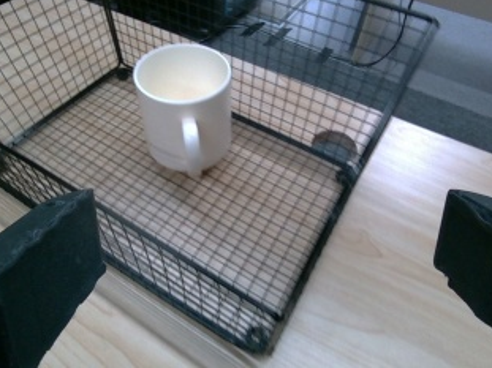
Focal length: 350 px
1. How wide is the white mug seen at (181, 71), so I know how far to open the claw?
75mm
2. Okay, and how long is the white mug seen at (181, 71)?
116mm
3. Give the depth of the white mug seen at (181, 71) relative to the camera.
330mm
